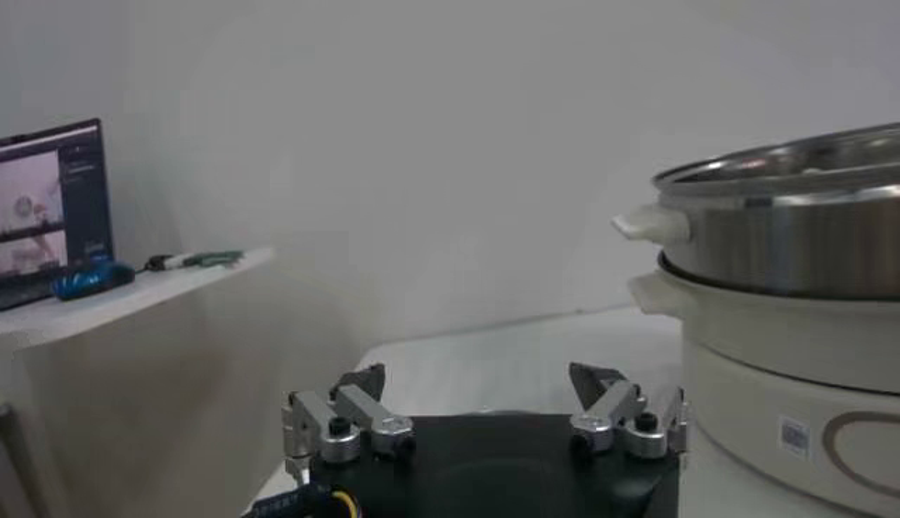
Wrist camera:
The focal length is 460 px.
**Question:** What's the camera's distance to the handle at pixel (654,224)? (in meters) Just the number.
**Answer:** 0.349

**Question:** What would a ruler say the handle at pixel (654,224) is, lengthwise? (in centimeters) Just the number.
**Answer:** 5.9

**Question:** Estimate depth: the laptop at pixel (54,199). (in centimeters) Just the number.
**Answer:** 72.8

